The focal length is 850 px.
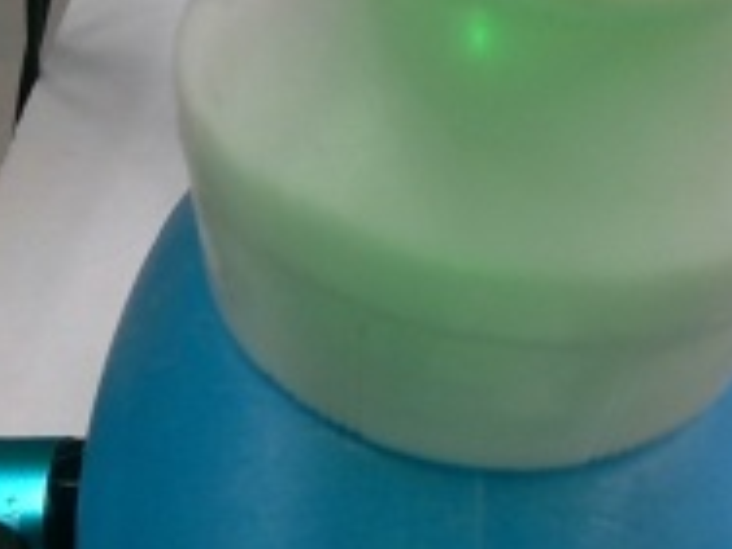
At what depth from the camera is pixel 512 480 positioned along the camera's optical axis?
0.214 ft

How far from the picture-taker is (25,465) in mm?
83

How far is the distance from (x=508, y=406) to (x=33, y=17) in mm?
352

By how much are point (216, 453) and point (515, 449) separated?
2.4 centimetres

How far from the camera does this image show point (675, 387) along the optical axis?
0.217 ft

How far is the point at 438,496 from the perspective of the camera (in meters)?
0.064

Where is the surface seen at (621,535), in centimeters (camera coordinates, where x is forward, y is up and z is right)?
(6.5, -2.0, 1.9)

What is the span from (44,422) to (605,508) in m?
0.211

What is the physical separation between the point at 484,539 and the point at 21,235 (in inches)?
10.40

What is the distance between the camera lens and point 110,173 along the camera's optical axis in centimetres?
31.6

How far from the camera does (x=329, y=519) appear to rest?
2.50 inches

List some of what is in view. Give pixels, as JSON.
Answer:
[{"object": "cap", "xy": [523, 165]}]

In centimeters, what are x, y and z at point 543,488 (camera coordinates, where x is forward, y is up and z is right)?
(6.5, -1.7, 1.4)

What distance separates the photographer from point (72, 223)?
0.297 meters

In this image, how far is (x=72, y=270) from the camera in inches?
11.10
